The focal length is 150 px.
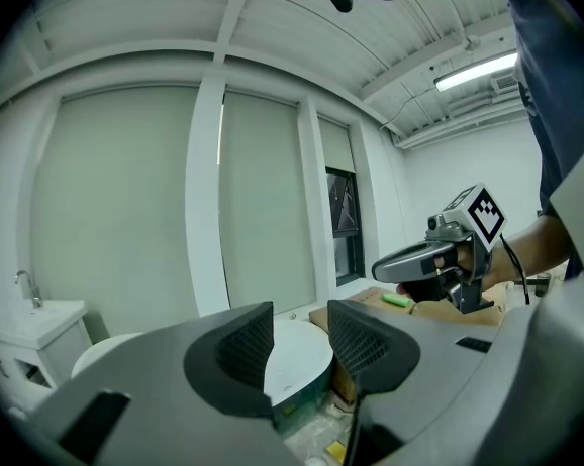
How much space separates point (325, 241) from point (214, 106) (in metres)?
1.385

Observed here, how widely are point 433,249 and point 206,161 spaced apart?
1.130 metres

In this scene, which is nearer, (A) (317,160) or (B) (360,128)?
(A) (317,160)

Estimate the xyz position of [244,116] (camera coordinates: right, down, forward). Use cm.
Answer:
(-42.9, -101.6, 111.0)

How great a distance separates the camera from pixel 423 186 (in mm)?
2109

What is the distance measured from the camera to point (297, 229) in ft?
4.330

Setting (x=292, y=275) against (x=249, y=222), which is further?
(x=292, y=275)

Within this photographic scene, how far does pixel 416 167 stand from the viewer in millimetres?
2151

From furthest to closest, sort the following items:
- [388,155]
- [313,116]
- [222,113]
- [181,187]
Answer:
[388,155], [313,116], [222,113], [181,187]

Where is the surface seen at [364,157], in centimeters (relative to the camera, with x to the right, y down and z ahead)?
(89.3, -93.9, 166.3)

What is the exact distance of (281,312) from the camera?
1.222 metres

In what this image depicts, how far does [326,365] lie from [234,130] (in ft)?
5.419

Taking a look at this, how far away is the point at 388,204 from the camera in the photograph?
1.811 metres

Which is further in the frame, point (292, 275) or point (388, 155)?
point (388, 155)

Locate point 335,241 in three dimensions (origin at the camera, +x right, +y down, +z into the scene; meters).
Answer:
(0.538, 0.107, 1.822)

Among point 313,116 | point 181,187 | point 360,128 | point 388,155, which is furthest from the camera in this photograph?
point 388,155

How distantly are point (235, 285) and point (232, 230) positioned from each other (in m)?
0.411

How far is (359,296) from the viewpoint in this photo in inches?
45.13

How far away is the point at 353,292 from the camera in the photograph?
1533mm

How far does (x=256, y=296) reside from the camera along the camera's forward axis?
1.134m

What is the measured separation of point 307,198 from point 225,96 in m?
1.213

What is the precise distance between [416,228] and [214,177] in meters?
3.083

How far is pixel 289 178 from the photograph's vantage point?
1.299 metres
